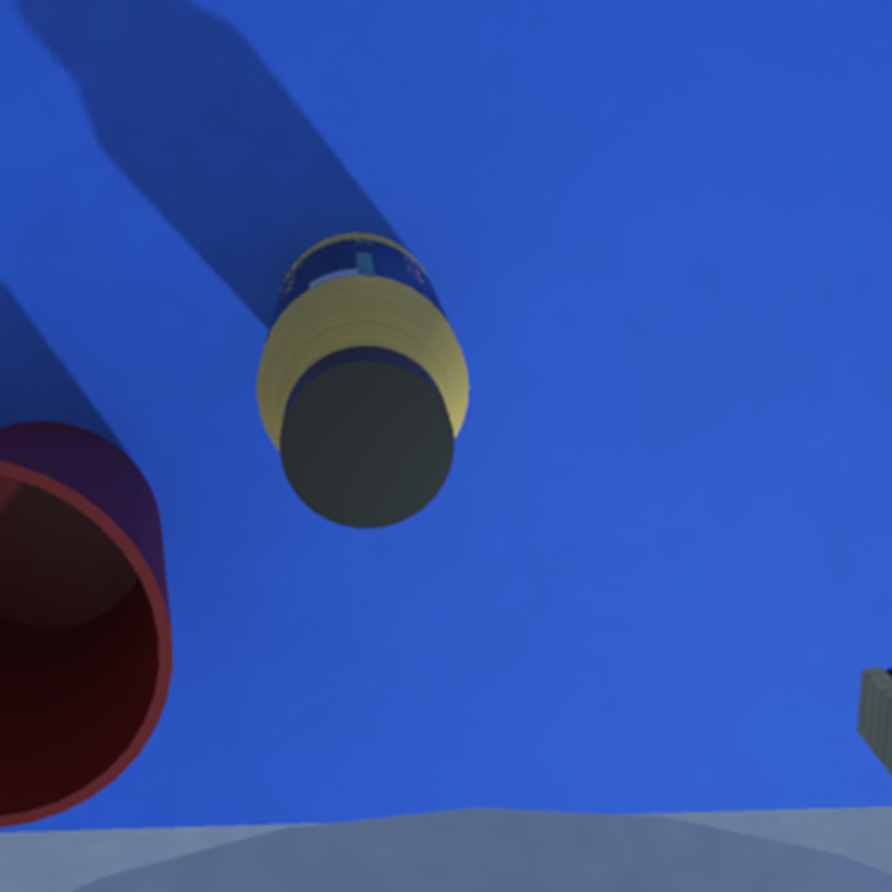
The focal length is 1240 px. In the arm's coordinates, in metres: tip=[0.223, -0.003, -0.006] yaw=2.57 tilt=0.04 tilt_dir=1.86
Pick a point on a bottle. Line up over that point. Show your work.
Bottle: pixel (361, 381)
Going straight down, the gripper lands at: (388, 460)
Error right in the image ≈ -0.005 m
Error up in the image ≈ 0.013 m
Image right, in the arm's axes = (cos(yaw), sin(yaw)) = (cos(2.57), sin(2.57)) = (-0.841, 0.541)
Image up, in the arm's axes = (-sin(yaw), cos(yaw)) = (-0.541, -0.841)
Move = error right × image right + error up × image up = -0.005 × (-0.841, 0.541) + 0.013 × (-0.541, -0.841) = (-0.003, -0.014) m
New position = tip + move = (0.223, -0.003) + (-0.003, -0.014) = (0.220, -0.017) m
Distance to move = √((-0.003)² + (-0.014)²) = 0.014 m
Already lined up (within 0.02 m)? 0.014 < 0.02, so yes
